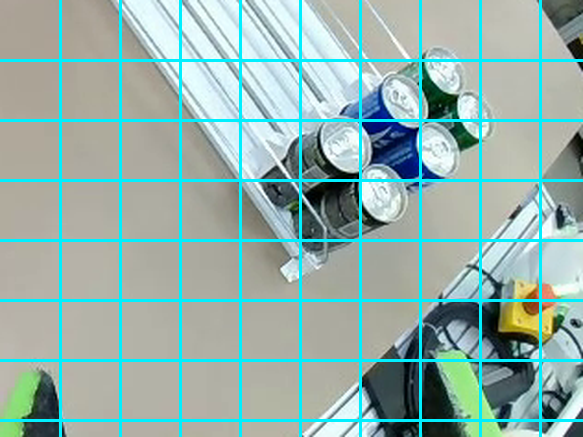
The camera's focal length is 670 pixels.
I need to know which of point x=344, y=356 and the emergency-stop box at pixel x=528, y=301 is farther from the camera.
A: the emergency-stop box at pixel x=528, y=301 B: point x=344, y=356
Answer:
A: the emergency-stop box at pixel x=528, y=301
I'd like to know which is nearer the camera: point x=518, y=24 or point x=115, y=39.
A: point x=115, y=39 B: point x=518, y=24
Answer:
A: point x=115, y=39
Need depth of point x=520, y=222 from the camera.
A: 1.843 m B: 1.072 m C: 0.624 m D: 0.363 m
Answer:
B: 1.072 m
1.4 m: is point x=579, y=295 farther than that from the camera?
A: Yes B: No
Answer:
B: No
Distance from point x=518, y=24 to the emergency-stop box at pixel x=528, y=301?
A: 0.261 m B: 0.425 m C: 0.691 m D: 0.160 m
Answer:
B: 0.425 m
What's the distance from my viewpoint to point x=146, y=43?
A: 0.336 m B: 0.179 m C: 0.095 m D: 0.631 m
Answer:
D: 0.631 m
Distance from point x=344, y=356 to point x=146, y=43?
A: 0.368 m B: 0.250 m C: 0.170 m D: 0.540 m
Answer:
A: 0.368 m
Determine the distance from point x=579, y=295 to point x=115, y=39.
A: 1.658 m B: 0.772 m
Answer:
B: 0.772 m
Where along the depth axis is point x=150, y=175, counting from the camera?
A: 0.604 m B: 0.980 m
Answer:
A: 0.604 m
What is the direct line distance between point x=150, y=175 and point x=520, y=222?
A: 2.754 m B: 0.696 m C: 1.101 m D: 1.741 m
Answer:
B: 0.696 m
